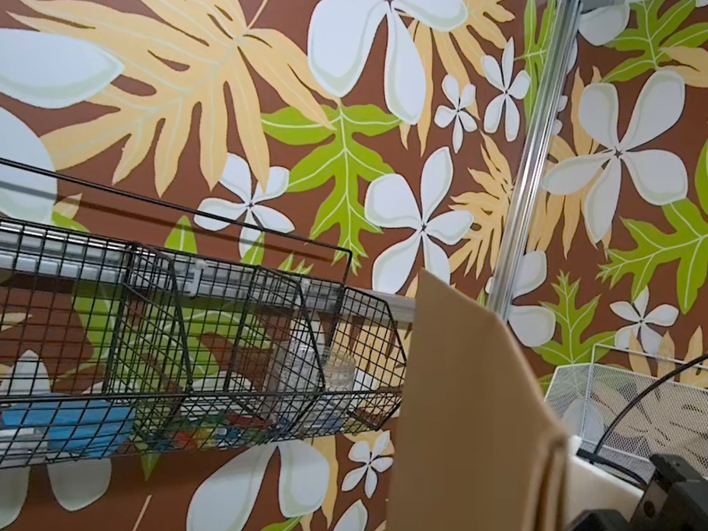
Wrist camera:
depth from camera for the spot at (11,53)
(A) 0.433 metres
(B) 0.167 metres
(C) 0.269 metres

(A) 0.433 metres

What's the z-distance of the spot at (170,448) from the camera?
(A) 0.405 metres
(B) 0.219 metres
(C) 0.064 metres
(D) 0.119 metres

(A) 0.405 metres

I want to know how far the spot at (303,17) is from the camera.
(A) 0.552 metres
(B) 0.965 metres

(A) 0.552 metres

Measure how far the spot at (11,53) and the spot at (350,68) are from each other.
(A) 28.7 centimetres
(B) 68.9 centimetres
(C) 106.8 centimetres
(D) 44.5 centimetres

(A) 28.7 centimetres

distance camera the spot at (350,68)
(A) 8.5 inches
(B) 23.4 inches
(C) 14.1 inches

(B) 23.4 inches

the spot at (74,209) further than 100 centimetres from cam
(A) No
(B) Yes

(A) No

